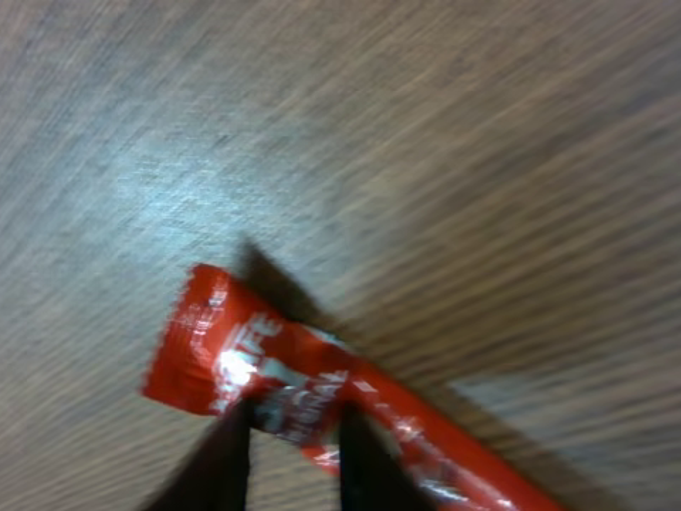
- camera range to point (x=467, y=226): 0.082 metres.
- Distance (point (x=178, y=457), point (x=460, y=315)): 0.092 metres.
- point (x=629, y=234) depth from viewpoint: 0.076 metres.
